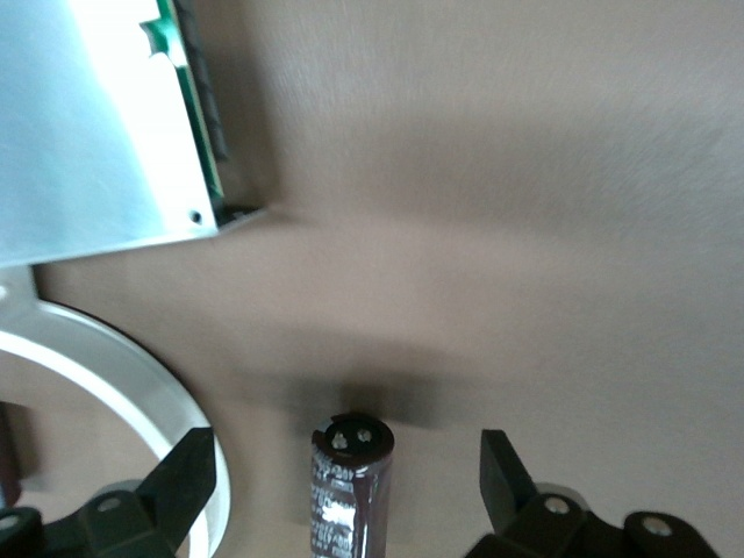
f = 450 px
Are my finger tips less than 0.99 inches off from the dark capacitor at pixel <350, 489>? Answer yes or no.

yes

